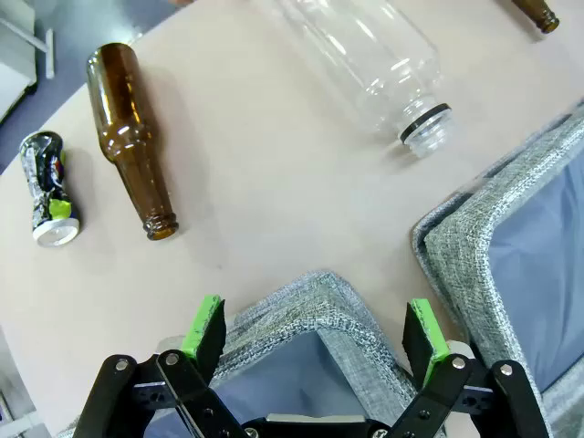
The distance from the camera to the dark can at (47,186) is 9.8 inches.
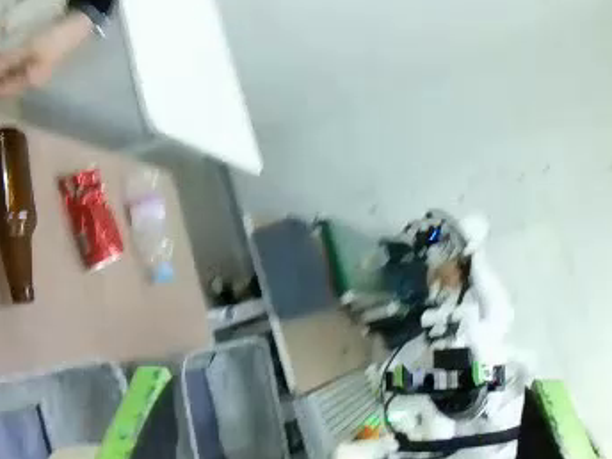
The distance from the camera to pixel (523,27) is 130.1 inches.
